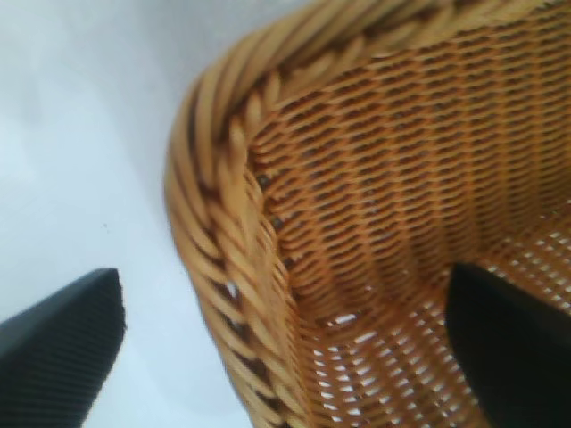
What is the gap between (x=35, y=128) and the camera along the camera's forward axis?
165mm

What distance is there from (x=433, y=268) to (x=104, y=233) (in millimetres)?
165

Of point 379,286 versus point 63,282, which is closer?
point 63,282

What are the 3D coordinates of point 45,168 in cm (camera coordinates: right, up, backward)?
(-9.0, 1.2, -17.0)

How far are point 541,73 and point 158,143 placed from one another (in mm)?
183

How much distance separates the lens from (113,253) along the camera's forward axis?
191 mm

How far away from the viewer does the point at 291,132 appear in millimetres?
191

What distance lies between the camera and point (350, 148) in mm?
201

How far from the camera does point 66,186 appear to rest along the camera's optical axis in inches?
6.89

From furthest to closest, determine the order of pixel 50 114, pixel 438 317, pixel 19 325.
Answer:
pixel 438 317 > pixel 50 114 > pixel 19 325

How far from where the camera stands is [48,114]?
165 millimetres

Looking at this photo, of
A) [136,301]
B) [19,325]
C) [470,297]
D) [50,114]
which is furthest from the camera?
[136,301]

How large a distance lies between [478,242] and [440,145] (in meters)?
0.069

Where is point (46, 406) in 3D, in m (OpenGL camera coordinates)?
(-0.046, -0.039, -0.088)

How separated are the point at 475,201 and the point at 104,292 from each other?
194 millimetres

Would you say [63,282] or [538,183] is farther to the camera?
[538,183]

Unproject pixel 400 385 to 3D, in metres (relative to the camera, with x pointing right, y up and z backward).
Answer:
(0.051, -0.086, -0.216)

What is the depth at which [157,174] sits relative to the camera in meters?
0.187

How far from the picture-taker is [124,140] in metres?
0.178

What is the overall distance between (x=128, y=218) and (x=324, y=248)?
0.088 meters

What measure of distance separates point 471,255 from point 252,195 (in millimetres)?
139

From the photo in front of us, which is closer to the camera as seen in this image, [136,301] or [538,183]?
[136,301]

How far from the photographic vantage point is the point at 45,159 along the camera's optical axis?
16.9cm
